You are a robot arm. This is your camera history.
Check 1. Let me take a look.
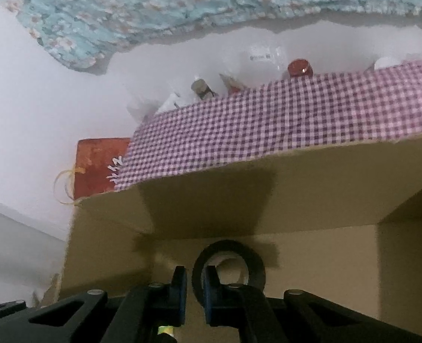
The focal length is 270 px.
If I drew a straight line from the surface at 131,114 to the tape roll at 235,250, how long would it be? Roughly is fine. 981 millimetres
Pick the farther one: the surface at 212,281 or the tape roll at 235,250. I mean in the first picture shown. the tape roll at 235,250
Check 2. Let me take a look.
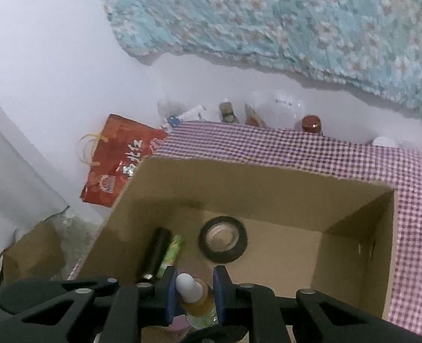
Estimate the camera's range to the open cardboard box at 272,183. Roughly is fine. 308 millimetres
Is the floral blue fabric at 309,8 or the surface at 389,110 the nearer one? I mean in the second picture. the floral blue fabric at 309,8
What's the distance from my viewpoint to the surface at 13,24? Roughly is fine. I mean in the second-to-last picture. 658 millimetres
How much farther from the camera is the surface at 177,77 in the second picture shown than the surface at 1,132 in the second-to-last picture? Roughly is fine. 478 millimetres
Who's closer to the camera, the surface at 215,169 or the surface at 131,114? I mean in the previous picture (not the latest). the surface at 215,169
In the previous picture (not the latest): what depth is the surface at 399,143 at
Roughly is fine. 114 millimetres
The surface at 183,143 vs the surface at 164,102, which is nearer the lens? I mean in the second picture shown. the surface at 183,143
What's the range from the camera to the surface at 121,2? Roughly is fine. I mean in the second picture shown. 868 millimetres
